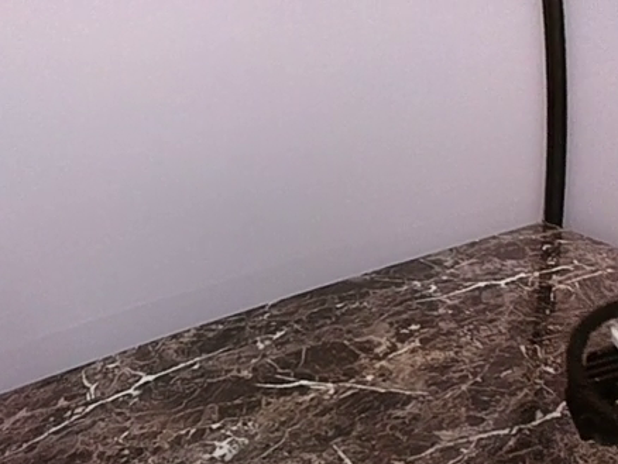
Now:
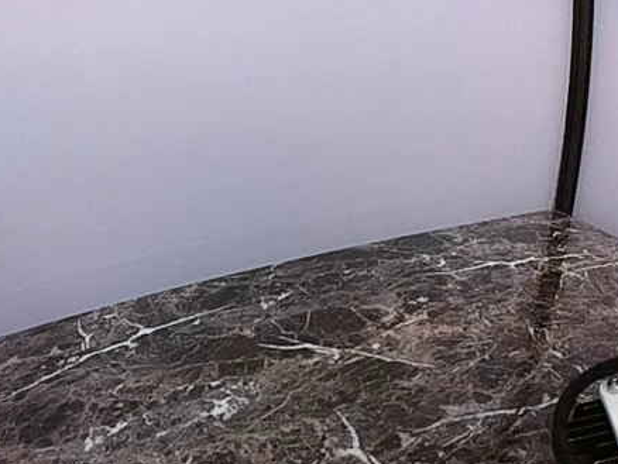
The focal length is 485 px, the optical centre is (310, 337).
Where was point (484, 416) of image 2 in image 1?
[477, 439]
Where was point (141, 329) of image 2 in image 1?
[143, 376]
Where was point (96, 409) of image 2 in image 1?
[104, 457]
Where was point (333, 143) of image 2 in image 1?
[317, 179]
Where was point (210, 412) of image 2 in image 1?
[212, 454]
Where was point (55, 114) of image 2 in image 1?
[45, 174]
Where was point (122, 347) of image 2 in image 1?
[125, 395]
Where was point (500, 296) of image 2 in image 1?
[491, 317]
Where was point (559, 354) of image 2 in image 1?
[551, 370]
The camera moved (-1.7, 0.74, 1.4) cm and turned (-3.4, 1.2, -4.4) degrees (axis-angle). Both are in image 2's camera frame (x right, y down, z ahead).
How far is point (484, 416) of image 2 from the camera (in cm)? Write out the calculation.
In image 1: (477, 439)
Lens distortion: too large to triangulate
Depth ≈ 37.4 cm
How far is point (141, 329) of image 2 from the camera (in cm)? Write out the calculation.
In image 1: (143, 376)
Lens distortion: too large to triangulate
Depth ≈ 51.0 cm
